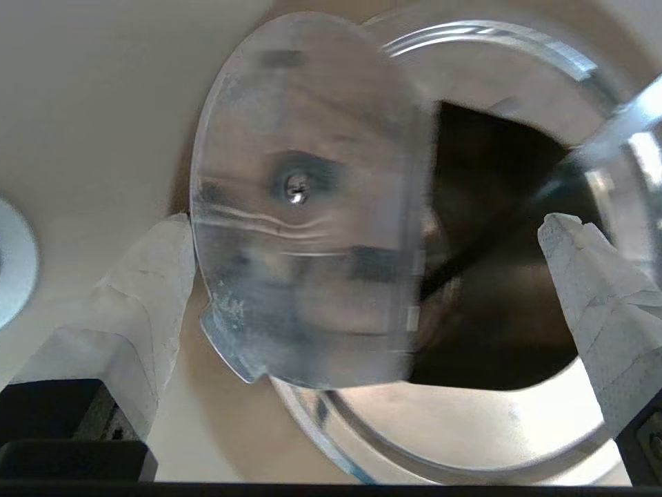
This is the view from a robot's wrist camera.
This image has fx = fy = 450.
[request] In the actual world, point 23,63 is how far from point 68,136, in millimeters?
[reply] 33 millimeters
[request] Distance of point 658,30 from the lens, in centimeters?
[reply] 26.8 centimeters
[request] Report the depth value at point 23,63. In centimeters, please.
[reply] 18.0 centimeters
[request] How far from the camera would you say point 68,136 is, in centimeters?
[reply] 18.3 centimeters
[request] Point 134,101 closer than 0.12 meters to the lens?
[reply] No
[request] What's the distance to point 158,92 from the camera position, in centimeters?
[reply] 19.2 centimeters
